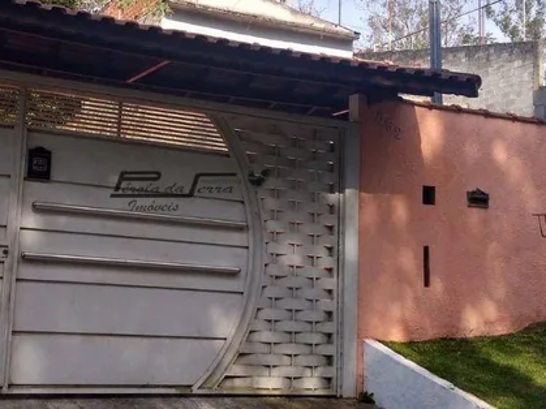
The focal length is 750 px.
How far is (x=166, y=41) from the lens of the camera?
496 cm

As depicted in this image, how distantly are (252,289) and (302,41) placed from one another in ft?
31.3

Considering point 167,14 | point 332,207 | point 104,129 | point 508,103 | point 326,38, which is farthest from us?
point 326,38

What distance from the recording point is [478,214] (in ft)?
24.2

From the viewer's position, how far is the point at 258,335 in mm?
6176

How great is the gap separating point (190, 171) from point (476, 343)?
303 centimetres

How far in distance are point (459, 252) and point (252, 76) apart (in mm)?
2702

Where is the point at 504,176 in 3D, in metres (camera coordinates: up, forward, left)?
(0.28, 7.62, -2.19)

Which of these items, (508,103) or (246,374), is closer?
(246,374)

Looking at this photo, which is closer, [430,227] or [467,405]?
[467,405]

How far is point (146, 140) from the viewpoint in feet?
19.0

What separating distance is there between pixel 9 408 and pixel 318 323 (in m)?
2.67

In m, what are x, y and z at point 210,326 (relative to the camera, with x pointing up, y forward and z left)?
(-0.96, 5.99, 0.50)

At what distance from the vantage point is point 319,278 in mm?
6507

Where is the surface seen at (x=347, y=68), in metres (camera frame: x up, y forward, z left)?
(1.03, 5.74, -0.55)

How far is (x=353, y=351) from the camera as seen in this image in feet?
21.5

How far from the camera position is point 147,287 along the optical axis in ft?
18.8

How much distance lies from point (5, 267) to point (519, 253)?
4851 millimetres

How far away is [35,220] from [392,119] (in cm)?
340

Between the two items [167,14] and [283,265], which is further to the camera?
[167,14]

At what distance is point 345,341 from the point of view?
21.5 feet

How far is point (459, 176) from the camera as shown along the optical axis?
733 centimetres

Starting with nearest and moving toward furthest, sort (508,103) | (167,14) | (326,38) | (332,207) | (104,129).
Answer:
1. (104,129)
2. (332,207)
3. (508,103)
4. (167,14)
5. (326,38)
